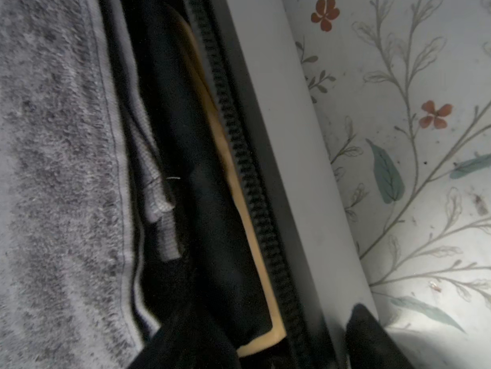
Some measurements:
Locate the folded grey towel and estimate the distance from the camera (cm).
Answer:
<6, 140>, 11.8 cm
